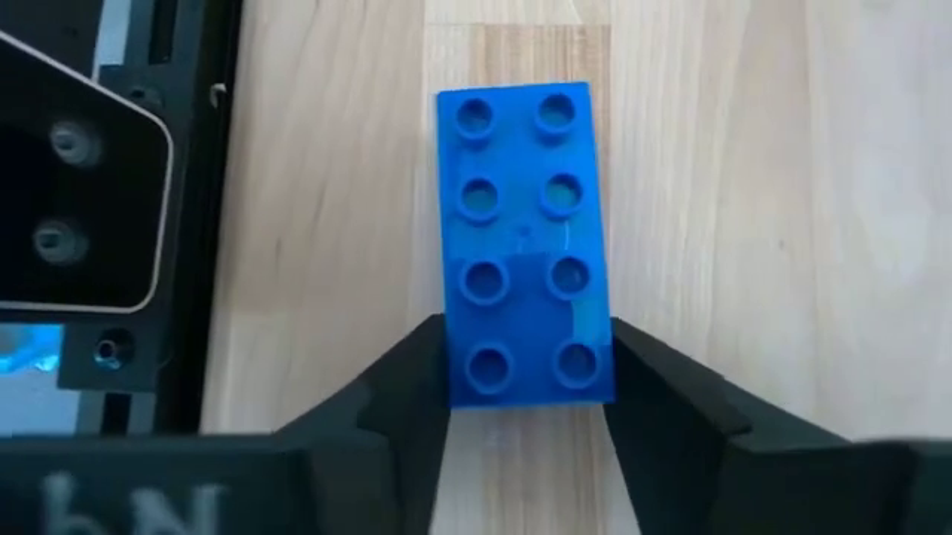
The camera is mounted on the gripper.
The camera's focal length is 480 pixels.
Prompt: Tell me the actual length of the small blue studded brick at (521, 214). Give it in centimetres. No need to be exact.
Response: 6

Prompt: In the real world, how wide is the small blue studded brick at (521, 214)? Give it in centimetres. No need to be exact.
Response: 3

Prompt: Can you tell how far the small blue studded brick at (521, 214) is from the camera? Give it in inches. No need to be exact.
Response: 4

